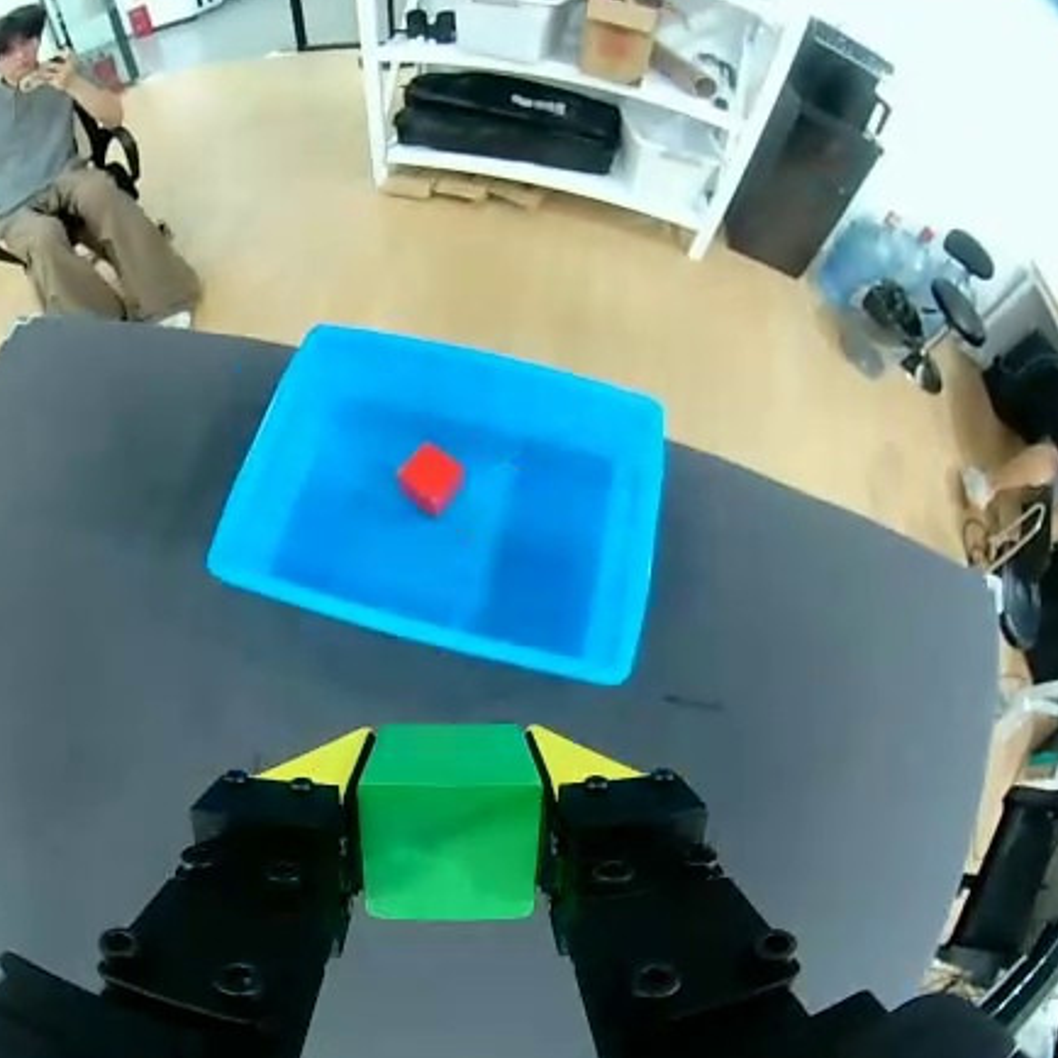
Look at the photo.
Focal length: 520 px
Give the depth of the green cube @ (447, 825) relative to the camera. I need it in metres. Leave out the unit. 0.087
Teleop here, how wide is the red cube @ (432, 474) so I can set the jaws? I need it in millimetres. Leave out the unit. 37
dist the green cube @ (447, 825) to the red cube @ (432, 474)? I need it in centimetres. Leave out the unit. 24.2
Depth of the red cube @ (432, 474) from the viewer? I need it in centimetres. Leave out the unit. 30.8
